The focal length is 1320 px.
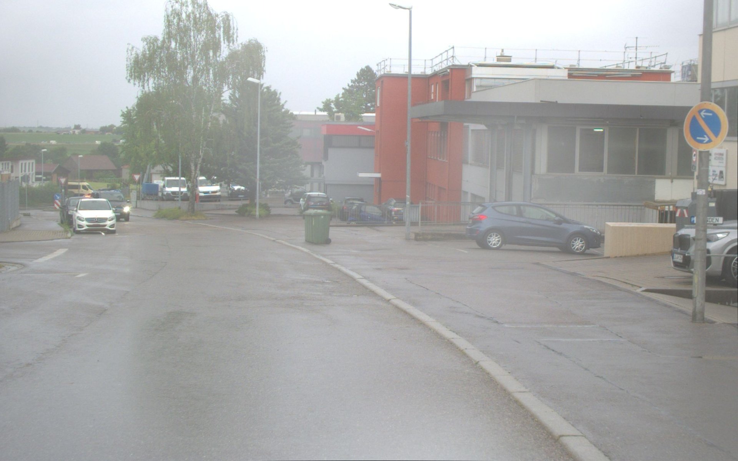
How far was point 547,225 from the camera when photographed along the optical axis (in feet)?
127

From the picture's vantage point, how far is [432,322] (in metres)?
16.4

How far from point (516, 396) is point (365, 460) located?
9.18ft

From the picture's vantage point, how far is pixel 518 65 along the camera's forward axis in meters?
74.7

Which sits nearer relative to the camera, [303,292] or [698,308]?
[698,308]

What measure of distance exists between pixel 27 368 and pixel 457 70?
67252 mm

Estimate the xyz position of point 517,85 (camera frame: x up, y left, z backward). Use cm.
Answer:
(635, -686, -5980)

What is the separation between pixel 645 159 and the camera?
53351mm

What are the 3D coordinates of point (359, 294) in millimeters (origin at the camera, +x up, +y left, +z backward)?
(-1128, 111, -21818)

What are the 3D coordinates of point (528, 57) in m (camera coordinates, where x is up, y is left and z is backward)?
(9.50, -9.18, -74.77)

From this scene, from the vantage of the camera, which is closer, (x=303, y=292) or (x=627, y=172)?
(x=303, y=292)

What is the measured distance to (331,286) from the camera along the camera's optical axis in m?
23.9

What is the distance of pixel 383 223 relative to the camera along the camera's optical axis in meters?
64.8

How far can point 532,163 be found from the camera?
56.0m

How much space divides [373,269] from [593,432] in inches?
761

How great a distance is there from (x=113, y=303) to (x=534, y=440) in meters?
12.4

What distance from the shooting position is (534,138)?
184 feet

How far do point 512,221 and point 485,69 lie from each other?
3414 centimetres

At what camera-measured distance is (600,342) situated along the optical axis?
14.3m

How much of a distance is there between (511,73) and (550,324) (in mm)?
56659

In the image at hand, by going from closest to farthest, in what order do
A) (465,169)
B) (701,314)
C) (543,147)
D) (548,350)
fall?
(548,350), (701,314), (543,147), (465,169)

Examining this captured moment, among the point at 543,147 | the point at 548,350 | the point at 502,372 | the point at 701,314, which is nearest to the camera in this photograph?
the point at 502,372
